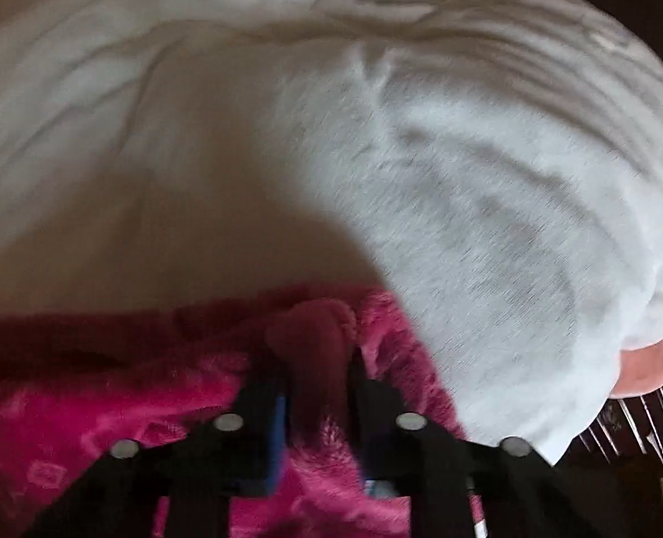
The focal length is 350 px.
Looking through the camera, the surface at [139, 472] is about 60 millimetres away.
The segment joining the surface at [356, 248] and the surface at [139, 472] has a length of 121 millimetres.
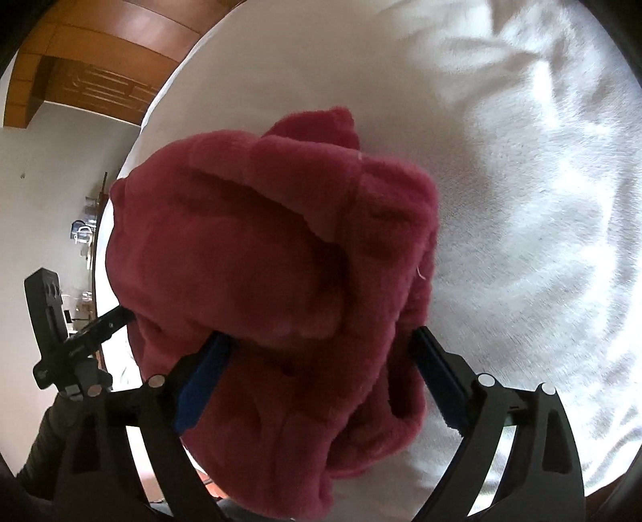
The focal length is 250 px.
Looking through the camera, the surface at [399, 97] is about 138 millimetres away.
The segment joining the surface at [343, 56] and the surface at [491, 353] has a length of 258 millimetres.
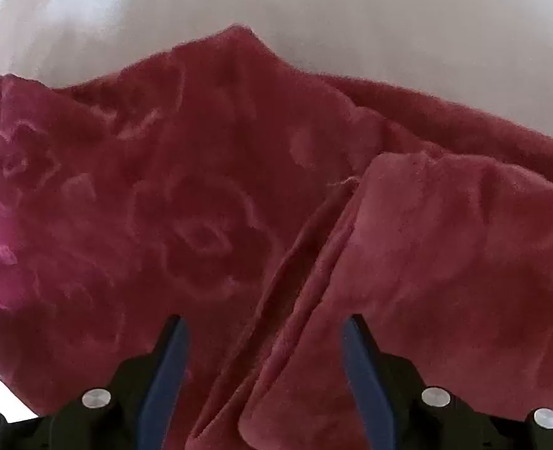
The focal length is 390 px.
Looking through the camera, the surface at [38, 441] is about 65 millimetres away.
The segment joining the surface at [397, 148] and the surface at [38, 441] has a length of 184 millimetres.
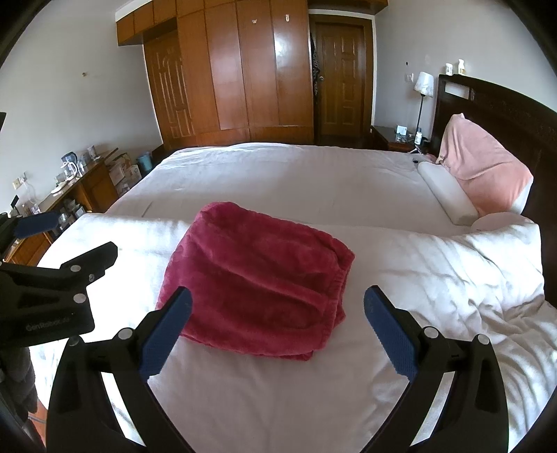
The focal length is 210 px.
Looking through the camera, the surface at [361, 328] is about 360 millimetres away.
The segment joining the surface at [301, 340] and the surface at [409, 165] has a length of 1346 millimetres.
